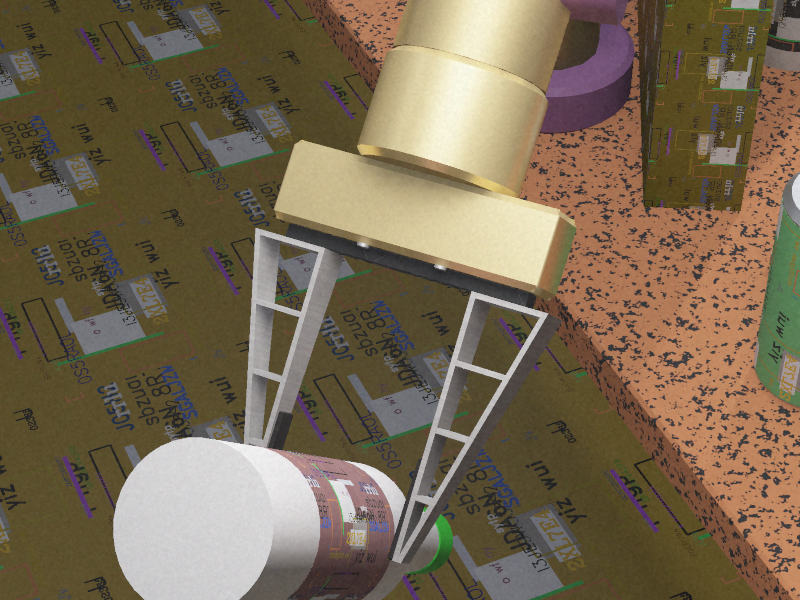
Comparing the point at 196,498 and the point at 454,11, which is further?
the point at 454,11

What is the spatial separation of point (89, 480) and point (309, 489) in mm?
1495

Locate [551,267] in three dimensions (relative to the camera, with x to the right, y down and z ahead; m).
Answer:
(0.058, -0.012, 0.706)

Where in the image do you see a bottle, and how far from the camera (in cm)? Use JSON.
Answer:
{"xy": [262, 526], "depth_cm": 61.1}

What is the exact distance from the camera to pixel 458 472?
70.9cm

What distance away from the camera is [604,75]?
3.742 ft

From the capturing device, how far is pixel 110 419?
2.17 meters

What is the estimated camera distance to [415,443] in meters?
2.14

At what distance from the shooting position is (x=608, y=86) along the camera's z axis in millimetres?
1141

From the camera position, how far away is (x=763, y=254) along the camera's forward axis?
3.501ft

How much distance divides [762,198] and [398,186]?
441 mm

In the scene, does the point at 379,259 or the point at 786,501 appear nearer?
the point at 379,259

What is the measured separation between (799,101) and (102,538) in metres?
1.11

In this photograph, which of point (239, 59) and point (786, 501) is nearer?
point (786, 501)

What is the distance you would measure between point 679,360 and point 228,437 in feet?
3.96

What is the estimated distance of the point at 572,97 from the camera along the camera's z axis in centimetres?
113.2

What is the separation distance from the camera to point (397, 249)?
72.1 cm

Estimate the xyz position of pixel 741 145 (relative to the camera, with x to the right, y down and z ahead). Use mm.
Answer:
(197, -89, 1063)
